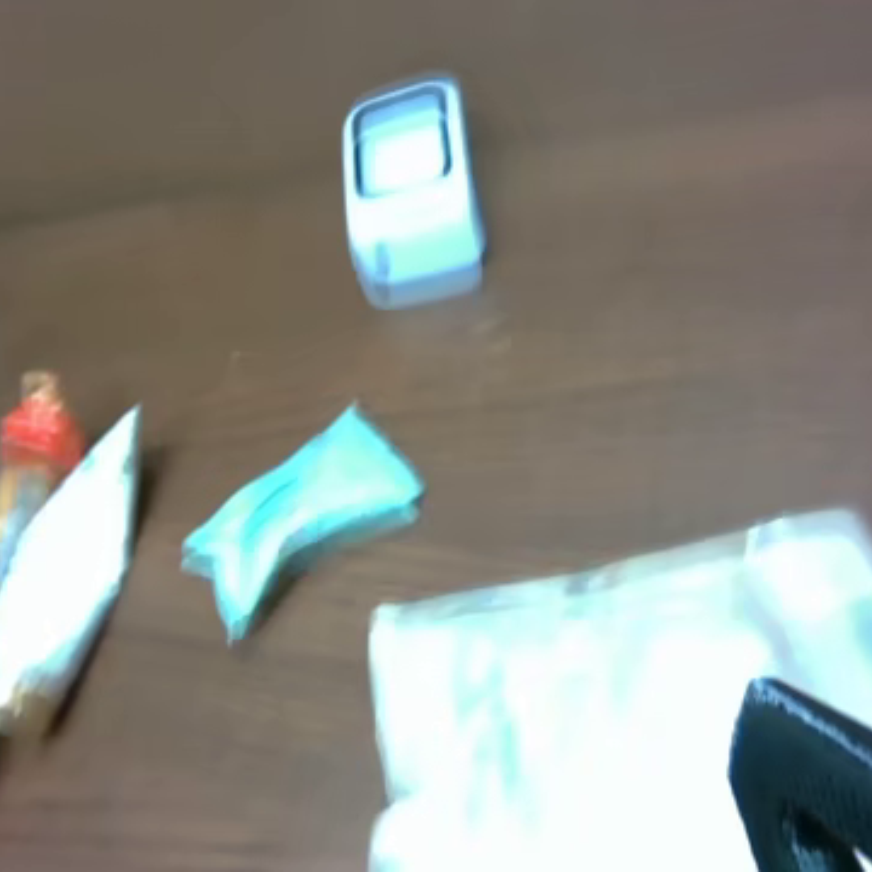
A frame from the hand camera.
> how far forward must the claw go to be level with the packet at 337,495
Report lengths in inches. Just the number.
12.6
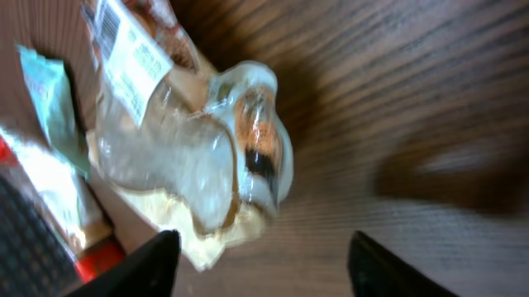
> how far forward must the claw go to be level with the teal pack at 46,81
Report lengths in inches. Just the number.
6.6
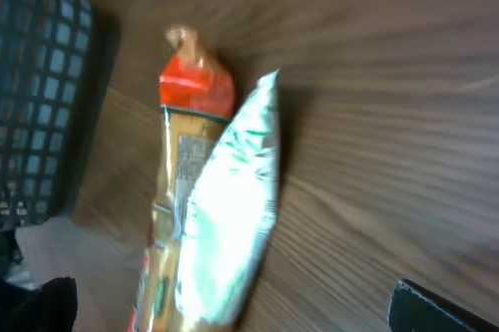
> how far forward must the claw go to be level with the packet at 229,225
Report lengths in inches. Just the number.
5.8
